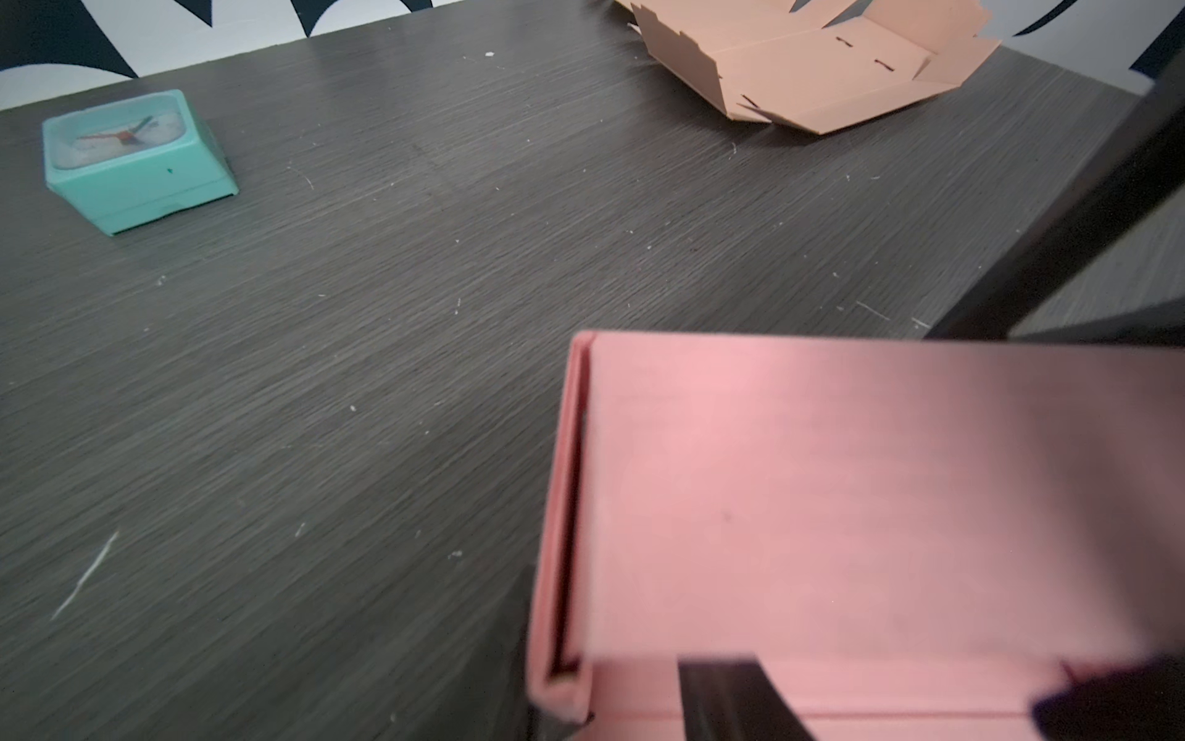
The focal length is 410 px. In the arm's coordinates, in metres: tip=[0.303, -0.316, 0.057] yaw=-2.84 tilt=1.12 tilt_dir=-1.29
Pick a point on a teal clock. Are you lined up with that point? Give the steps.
Teal clock: pixel (128, 161)
Spot straight below the gripper: (599, 619)
Error right in the picture ≈ -0.221 m
Error up in the picture ≈ 0.170 m
Picture right, in the arm's axes = (cos(yaw), sin(yaw)) = (cos(-2.84), sin(-2.84)) = (-0.955, -0.297)
Picture up, in the arm's axes = (-sin(yaw), cos(yaw)) = (0.297, -0.955)
Move = error right × picture right + error up × picture up = -0.221 × (-0.955, -0.297) + 0.170 × (0.297, -0.955) = (0.262, -0.097) m
New position = tip + move = (0.303, -0.316) + (0.262, -0.097) = (0.565, -0.413) m
Length of the move = √(0.262² + (-0.097)²) = 0.279 m
Lined up (within 0.02 m)? 0.279 ≥ 0.02, so no
